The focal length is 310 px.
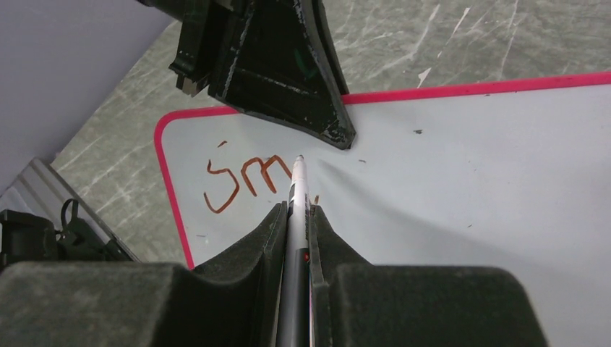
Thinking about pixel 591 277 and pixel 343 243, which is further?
pixel 591 277

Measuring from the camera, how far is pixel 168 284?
3.4 cm

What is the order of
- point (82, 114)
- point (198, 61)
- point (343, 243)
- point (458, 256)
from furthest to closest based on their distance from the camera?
point (82, 114) → point (458, 256) → point (198, 61) → point (343, 243)

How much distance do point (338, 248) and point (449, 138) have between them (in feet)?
0.408

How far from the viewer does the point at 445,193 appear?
0.194 metres

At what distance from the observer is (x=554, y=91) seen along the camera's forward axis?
0.525ft

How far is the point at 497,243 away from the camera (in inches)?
7.52

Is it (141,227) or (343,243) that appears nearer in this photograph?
(343,243)

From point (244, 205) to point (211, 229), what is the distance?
3.7 centimetres

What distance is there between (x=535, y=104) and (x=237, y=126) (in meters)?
0.178

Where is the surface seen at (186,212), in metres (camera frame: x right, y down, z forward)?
(-0.093, 0.031, 0.247)

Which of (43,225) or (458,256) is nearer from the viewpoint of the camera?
(458,256)

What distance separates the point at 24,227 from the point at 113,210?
14.0 cm

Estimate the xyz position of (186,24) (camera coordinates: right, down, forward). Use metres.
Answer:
(-0.055, -0.068, 0.143)

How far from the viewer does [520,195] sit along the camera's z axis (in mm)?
181

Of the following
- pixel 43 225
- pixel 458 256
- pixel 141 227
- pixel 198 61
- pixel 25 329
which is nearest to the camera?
pixel 25 329

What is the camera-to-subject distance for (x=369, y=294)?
0.105 ft

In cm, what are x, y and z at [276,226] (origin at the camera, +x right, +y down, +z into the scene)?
(-1.0, 1.9, 11.4)

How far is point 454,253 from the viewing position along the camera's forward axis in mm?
201

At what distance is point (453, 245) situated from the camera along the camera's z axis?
20.0 centimetres

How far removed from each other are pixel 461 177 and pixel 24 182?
71.2cm

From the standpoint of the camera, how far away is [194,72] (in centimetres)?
15.3

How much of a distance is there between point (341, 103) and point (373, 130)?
28 mm
